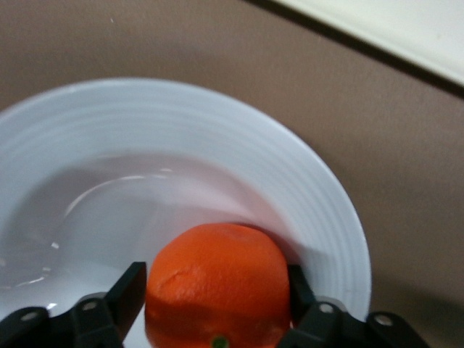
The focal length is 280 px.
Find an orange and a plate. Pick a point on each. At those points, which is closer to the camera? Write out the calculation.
Orange: at (218, 288), depth: about 11.3 cm
Plate: at (114, 164), depth: about 14.8 cm
Compare the depths: 11.3 < 14.8
Answer: orange
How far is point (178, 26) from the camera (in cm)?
12.9
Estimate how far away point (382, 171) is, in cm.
14.1
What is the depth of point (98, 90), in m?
0.122
